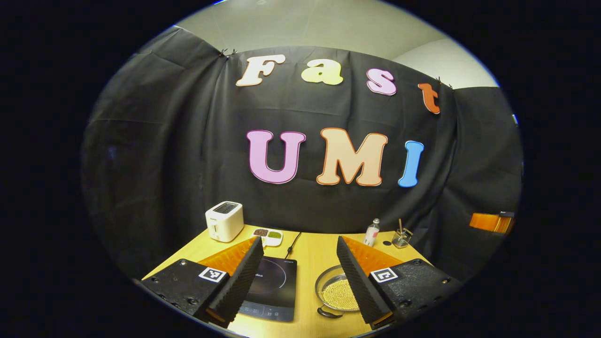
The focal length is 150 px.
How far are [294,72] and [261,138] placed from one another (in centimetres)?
46.2

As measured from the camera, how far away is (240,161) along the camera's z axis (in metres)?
0.75

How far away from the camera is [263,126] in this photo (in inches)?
28.21

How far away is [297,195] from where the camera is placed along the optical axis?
2.410 ft

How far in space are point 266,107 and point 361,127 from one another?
0.49m

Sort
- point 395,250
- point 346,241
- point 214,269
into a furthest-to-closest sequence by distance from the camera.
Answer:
1. point 395,250
2. point 346,241
3. point 214,269

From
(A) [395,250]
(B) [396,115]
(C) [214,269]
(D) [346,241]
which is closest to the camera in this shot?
(C) [214,269]

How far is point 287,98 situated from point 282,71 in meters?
0.22

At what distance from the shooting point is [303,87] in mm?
671

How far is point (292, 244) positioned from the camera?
61.8 cm

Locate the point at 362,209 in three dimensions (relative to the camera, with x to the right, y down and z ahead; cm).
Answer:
(32.6, 23.0, 73.4)

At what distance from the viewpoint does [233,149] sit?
74.2cm

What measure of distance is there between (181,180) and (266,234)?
581mm

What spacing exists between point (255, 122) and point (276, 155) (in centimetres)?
23.2

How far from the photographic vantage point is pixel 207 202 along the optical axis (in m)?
0.77

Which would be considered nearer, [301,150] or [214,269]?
[214,269]

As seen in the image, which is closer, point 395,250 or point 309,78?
point 395,250

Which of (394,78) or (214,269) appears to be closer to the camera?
(214,269)

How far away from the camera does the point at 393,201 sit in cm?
72.4

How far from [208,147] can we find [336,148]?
70.7 centimetres

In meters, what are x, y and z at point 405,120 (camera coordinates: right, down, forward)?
(0.586, -0.325, 0.651)

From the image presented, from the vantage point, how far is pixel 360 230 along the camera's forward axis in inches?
29.66

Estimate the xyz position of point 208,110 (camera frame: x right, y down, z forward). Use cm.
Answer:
(-56.7, -42.7, 71.5)
